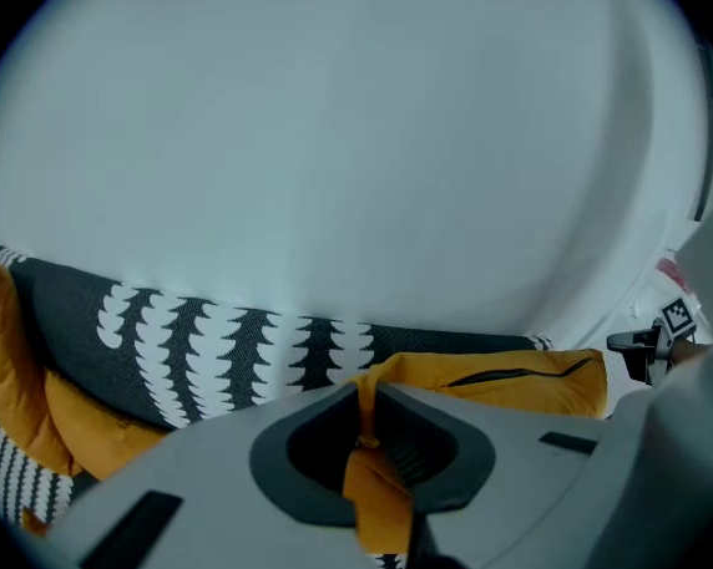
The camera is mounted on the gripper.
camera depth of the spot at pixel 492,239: 6 in.
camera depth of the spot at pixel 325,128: 4 in.
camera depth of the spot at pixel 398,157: 5 in.
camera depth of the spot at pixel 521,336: 11 in.
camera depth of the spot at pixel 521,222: 6 in.
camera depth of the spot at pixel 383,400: 3 in.
